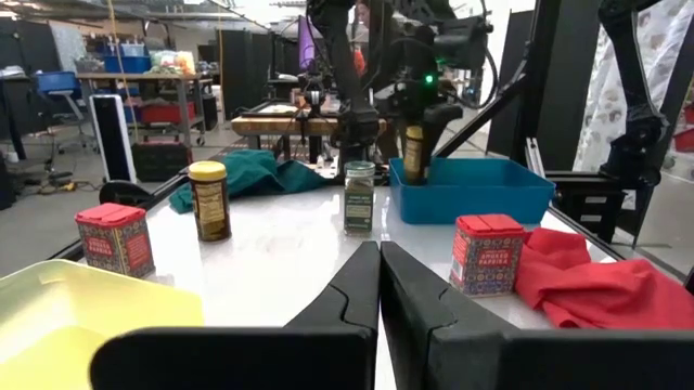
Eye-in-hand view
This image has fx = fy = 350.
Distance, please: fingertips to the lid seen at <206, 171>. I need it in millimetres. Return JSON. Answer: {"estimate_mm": 431}
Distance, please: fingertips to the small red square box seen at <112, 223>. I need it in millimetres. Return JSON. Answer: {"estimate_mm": 383}
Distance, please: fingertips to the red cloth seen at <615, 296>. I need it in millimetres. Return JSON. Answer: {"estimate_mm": 376}
